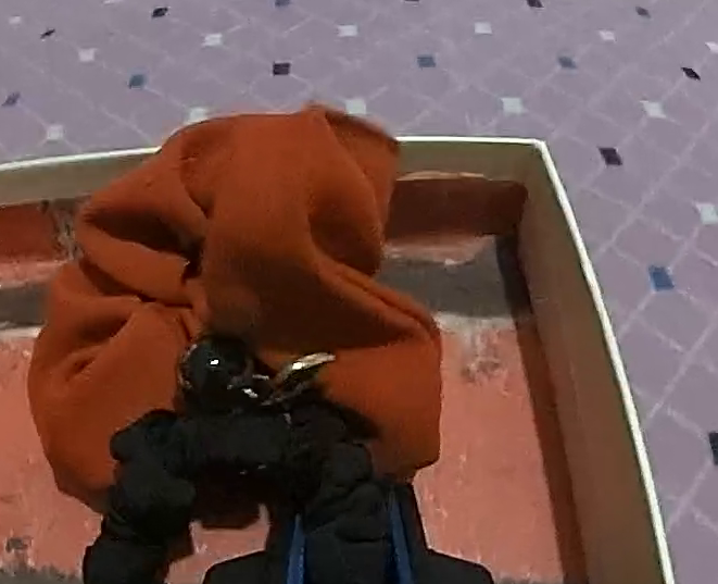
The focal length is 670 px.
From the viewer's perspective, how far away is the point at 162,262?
0.130 metres

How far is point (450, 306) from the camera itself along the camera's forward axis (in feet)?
0.539

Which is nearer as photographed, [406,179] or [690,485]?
[690,485]

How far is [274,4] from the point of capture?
0.262 metres

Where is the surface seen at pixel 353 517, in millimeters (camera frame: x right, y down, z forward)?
(-1, 37, 106)

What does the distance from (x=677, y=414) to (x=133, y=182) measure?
132 millimetres

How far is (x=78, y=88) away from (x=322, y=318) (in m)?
0.175

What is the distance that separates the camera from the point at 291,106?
217 millimetres

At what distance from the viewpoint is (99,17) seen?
0.266 meters

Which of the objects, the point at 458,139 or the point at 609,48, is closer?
the point at 458,139

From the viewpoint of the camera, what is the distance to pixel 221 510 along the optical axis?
130mm

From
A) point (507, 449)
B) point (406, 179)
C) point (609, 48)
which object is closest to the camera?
point (507, 449)

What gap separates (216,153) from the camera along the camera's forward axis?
12.8 cm

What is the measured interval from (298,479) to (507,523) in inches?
1.88

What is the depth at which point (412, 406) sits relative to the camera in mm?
114

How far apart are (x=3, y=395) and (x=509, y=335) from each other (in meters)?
0.125

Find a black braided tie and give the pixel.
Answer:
(228,461)

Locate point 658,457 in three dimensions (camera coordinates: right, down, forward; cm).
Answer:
(6.8, 3.6, 13.8)
